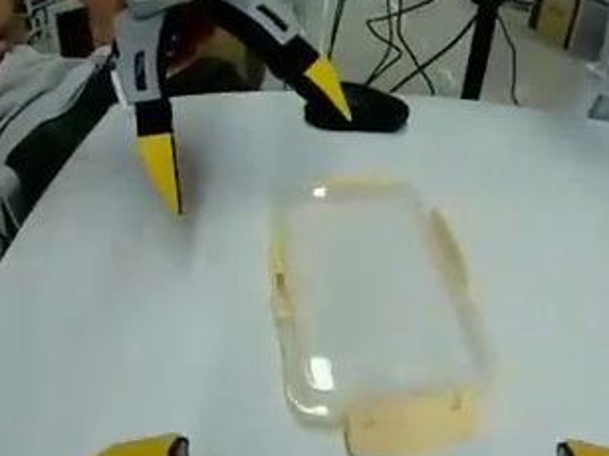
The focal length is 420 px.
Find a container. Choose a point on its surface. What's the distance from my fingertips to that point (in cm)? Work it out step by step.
Where the fingertips would meet: at (396, 411), depth: about 12.8 cm
Container: at (371, 290), depth: about 24.8 cm
Ahead = object depth - fingertip depth = 24.8 - 12.8 = 12.0 cm
Right of the fingertips: about -0.5 cm
Down from the fingertips: about -2.6 cm
Total distance = sqrt(ahead^2 + right^2 + down^2) = sqrt(12.0^2 + (-0.5)^2 + (-2.6)^2) = 12.3 cm
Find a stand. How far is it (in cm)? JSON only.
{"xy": [481, 42], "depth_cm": 64.5}
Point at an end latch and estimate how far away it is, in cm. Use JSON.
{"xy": [411, 423], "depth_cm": 17.8}
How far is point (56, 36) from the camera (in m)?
1.285
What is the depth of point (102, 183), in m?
0.308
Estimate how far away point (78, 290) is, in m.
0.224
